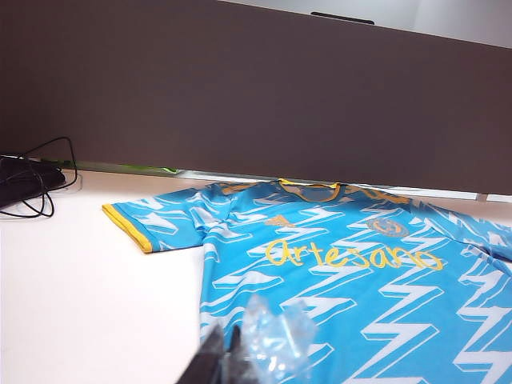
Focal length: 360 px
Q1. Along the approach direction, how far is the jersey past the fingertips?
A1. 12.2 inches.

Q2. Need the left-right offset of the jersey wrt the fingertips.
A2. 7.6 inches right.

